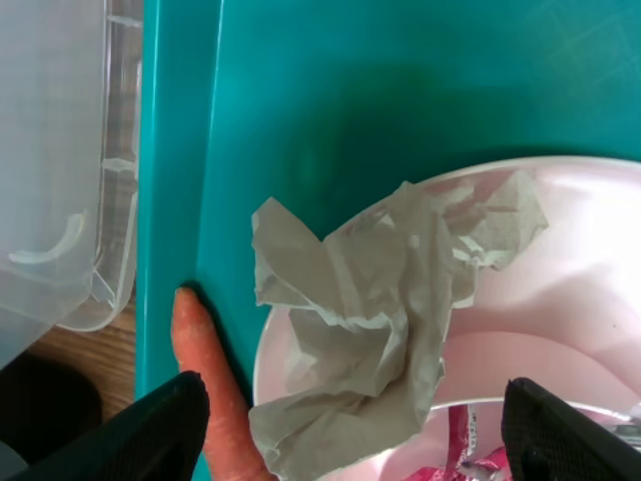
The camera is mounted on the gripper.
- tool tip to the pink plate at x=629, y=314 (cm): 9.4
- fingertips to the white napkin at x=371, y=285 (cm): 2.4
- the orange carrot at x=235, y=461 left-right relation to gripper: left
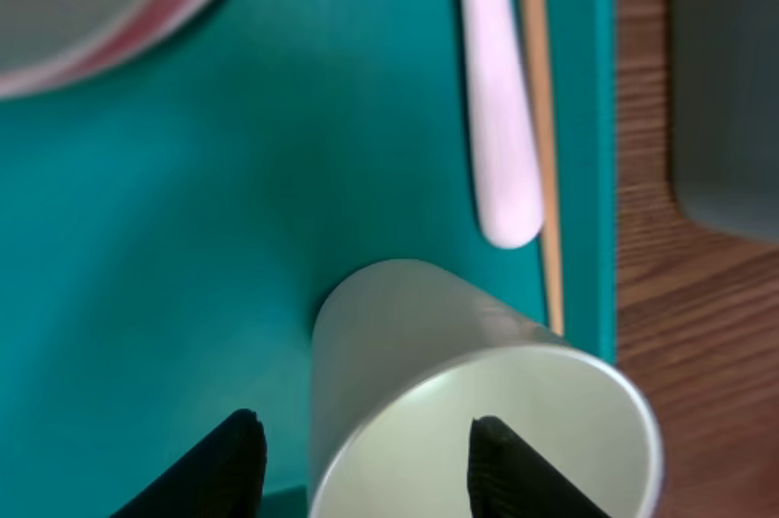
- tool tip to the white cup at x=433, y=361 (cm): 1.9
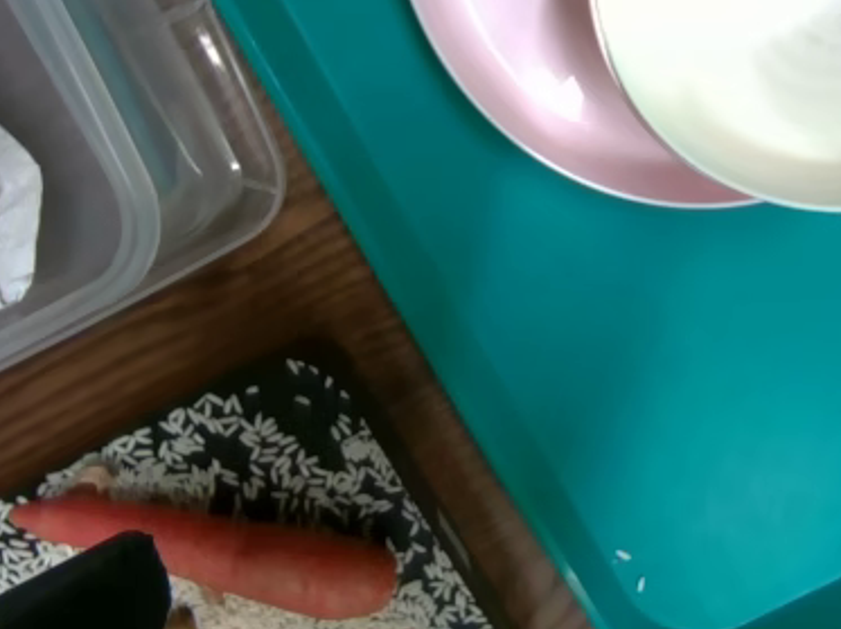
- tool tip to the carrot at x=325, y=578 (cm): 17.2
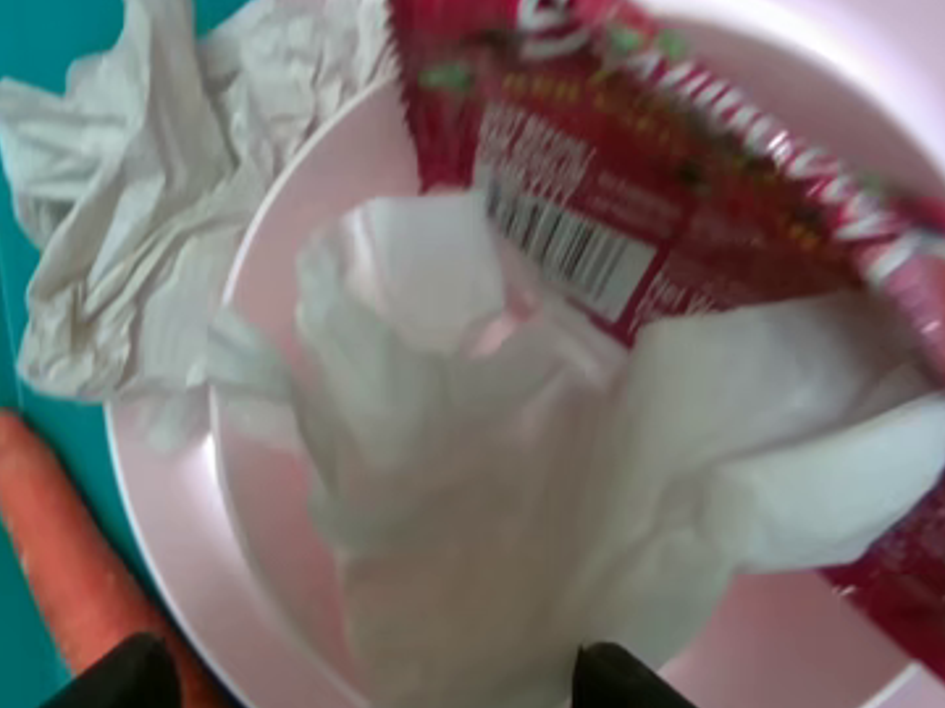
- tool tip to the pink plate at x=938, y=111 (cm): 14.0
